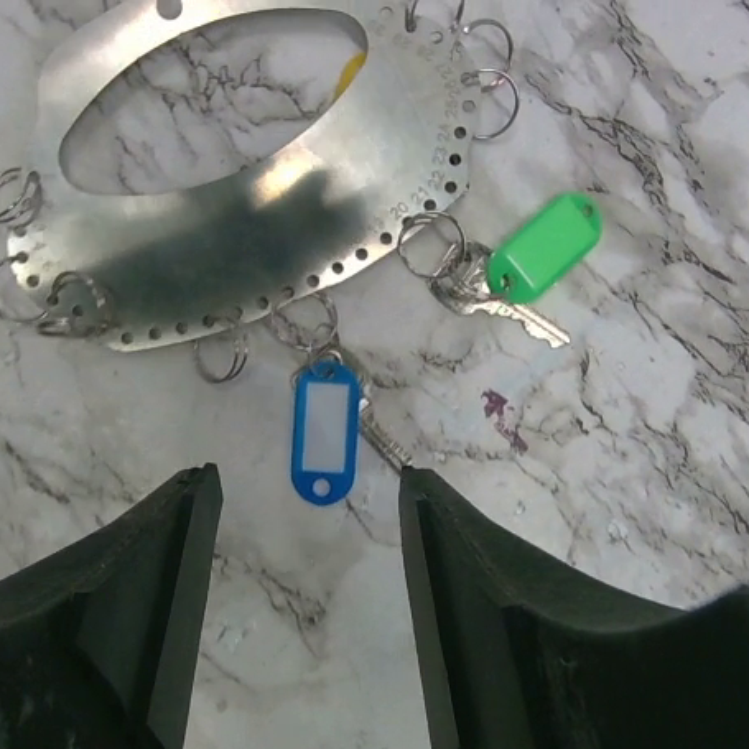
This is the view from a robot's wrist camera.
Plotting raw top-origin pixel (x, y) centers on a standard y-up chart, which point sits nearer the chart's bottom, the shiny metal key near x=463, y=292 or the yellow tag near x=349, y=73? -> the yellow tag
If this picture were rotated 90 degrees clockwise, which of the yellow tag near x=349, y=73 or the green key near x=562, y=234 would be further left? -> the green key
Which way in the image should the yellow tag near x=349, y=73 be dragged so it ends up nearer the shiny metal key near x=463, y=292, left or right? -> right
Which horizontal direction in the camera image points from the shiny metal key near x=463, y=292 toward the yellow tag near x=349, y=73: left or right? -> left
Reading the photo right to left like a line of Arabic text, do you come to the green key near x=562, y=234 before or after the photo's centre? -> before
